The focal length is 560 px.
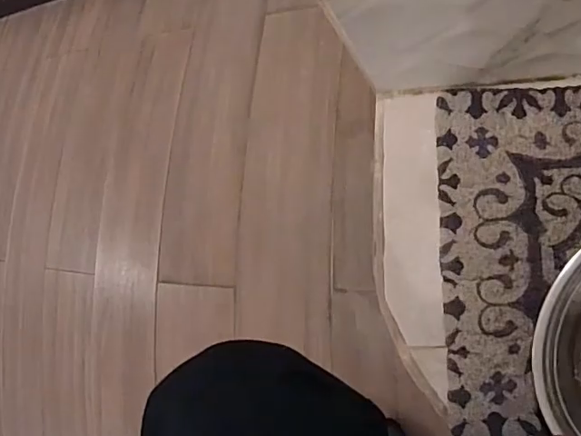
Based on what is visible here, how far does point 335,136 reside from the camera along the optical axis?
787 mm

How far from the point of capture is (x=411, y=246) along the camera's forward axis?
0.59 metres

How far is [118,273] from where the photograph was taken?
0.89 metres

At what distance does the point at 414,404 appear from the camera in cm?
65.3

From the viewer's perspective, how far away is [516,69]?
564 mm

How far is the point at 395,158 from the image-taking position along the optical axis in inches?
24.68

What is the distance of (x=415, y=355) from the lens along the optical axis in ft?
1.88

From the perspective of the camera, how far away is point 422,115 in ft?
2.03

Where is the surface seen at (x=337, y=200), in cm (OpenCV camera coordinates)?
(6.5, -2.5, 76.8)

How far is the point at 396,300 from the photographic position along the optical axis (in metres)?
0.59

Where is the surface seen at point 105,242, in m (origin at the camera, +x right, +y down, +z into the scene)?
(-0.320, 0.054, 0.917)
